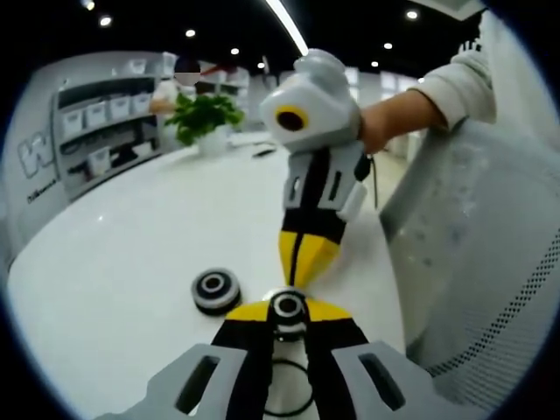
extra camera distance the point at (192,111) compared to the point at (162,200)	9.7 inches
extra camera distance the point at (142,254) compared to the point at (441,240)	1.5 inches
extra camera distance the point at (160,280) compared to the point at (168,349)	2.5 inches
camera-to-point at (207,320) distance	5.0 inches
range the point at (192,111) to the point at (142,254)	25.0 inches
